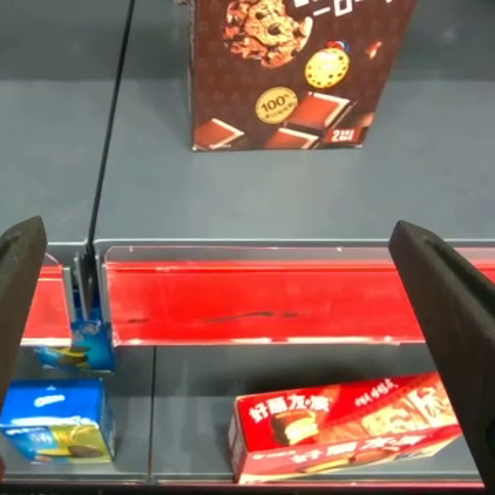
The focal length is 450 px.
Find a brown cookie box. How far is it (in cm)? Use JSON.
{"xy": [275, 101], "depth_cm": 21.5}
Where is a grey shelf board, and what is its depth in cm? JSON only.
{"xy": [491, 158], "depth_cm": 23.5}
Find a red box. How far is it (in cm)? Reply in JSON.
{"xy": [315, 431], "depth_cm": 44.0}
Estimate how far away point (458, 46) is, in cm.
30.7
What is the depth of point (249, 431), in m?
0.44
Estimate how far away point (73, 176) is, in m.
0.23
